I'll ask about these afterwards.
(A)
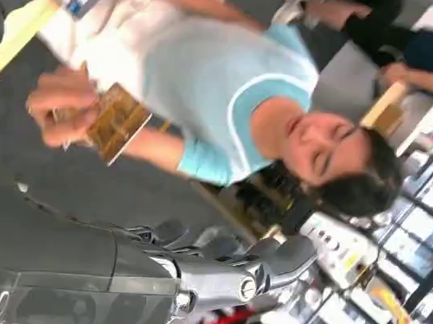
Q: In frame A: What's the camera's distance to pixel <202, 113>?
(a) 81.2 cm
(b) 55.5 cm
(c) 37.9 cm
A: (a) 81.2 cm
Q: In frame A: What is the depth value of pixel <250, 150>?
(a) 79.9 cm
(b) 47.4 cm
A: (a) 79.9 cm
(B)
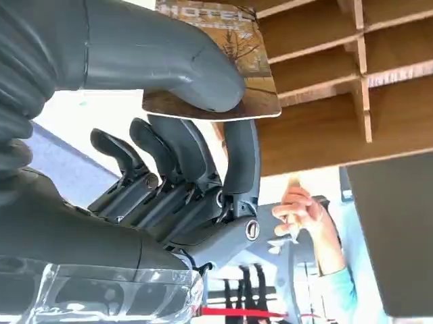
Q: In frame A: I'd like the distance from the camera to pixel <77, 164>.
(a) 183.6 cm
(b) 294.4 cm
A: (a) 183.6 cm
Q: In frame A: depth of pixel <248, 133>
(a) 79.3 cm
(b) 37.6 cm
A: (a) 79.3 cm
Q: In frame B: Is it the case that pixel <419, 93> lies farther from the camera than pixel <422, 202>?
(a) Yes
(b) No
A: (b) No
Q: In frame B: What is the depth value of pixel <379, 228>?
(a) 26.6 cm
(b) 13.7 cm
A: (a) 26.6 cm
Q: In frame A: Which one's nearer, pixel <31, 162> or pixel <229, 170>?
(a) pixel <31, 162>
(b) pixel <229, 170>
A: (b) pixel <229, 170>
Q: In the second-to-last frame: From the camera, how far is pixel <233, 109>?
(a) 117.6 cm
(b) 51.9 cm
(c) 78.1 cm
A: (c) 78.1 cm
